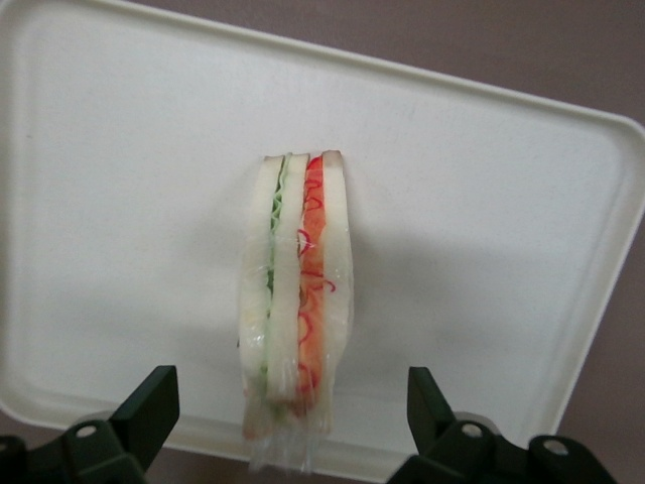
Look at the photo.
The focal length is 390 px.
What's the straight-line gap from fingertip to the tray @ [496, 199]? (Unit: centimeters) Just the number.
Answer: 16.1
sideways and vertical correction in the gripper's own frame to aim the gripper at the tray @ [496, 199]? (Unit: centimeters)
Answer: 11.7 to the right, 6.8 up
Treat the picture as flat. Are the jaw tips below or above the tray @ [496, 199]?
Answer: below
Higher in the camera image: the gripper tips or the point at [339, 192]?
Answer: the point at [339, 192]
